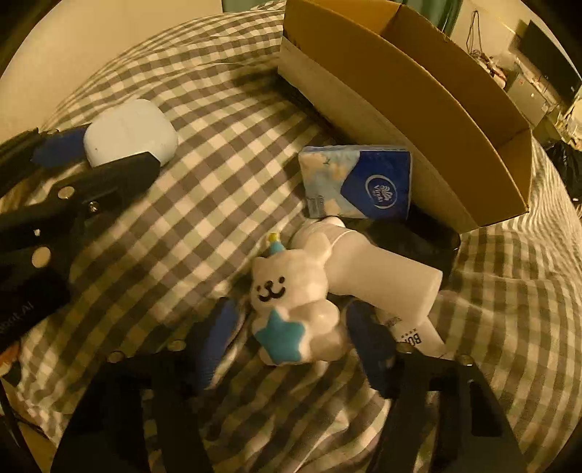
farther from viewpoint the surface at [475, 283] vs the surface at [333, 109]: The surface at [333, 109].
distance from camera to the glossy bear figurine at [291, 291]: 11.4 cm.
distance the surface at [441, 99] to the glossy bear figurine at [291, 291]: 14.0 cm.
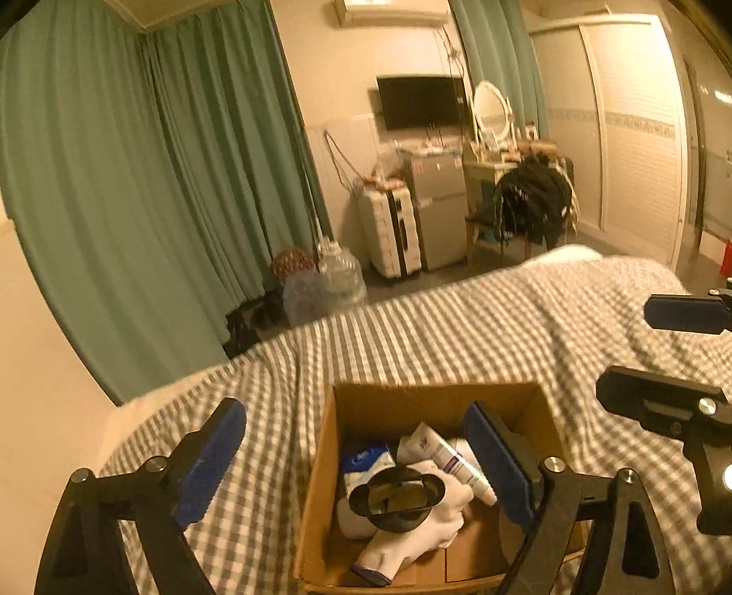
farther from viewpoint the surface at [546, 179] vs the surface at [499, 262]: The surface at [499, 262].
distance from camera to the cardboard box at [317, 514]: 18.5 cm.
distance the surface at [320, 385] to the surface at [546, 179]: 138.6 cm.
